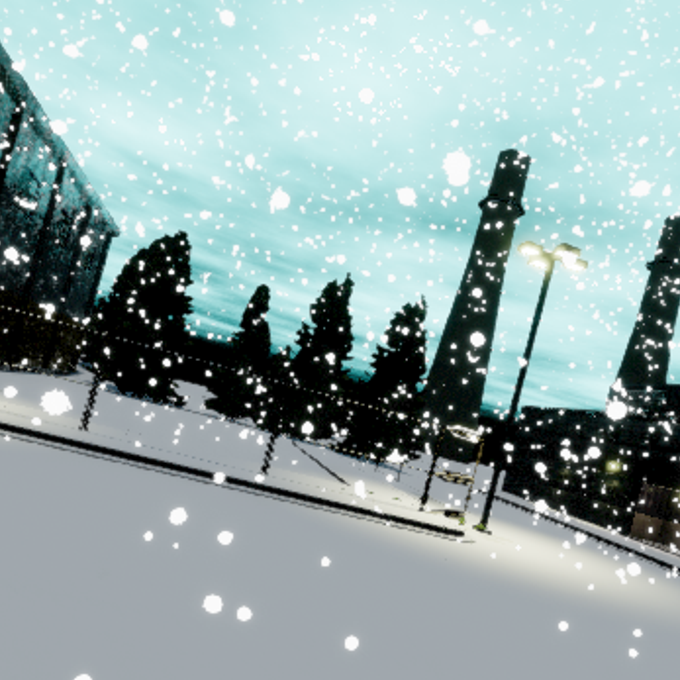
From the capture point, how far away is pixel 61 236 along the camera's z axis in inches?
2094

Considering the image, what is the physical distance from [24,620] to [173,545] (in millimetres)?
3365

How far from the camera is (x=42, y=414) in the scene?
20330 millimetres

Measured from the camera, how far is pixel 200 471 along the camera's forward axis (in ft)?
55.8

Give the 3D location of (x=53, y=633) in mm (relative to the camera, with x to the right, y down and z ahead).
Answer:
(-2631, 2727, 5552)

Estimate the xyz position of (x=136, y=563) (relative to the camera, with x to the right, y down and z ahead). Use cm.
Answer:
(-275, 306, 824)

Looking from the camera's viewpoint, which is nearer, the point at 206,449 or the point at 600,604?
the point at 600,604

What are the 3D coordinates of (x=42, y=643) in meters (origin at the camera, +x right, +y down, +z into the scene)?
(-2.62, 2.69, 5.30)

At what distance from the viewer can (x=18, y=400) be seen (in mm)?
24136

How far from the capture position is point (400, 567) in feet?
40.3

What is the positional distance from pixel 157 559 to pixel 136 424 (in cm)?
1941

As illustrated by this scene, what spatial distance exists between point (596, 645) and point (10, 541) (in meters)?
9.20

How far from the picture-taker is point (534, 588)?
535 inches

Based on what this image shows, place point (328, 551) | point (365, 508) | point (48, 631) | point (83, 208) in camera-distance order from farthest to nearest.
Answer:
point (83, 208) > point (365, 508) > point (328, 551) > point (48, 631)

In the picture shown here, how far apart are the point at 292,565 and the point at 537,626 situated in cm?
440

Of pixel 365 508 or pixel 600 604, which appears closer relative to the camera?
pixel 600 604

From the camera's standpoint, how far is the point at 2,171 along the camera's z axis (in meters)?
37.8

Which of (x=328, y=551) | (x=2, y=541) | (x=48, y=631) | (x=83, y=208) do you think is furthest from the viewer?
(x=83, y=208)

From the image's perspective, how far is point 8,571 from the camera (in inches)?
268

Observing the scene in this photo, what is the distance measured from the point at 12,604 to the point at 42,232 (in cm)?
4653

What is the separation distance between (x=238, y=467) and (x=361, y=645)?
1305cm

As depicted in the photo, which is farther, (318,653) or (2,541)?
(2,541)

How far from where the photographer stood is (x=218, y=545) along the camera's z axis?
33.8 feet
